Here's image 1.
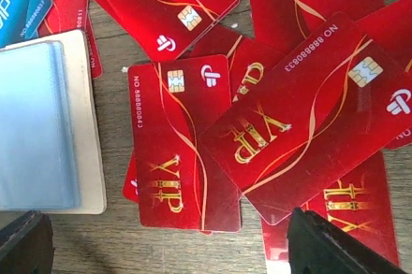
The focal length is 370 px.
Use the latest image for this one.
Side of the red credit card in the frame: right.
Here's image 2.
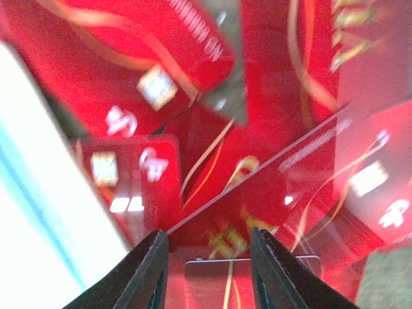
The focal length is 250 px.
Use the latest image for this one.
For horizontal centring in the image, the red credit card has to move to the right.
